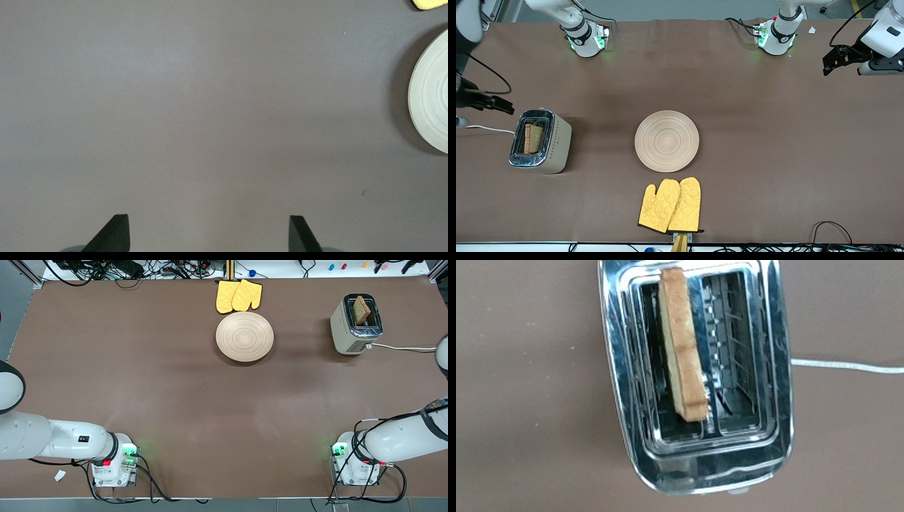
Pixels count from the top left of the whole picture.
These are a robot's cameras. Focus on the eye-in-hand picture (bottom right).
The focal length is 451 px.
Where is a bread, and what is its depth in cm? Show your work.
Position in the image: (685, 344)
Endpoints: (667, 268), (695, 422)
Size in pixels = √((695 - 667)² + (422 - 268)²) = 157 px
True size ≈ 11.8 cm
Distance = focal length · true size / size in pixels = 451 · 11.8 / 157 = 33.9 cm
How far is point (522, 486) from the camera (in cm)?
58.4
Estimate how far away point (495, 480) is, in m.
0.581
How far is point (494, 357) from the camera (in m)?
0.550
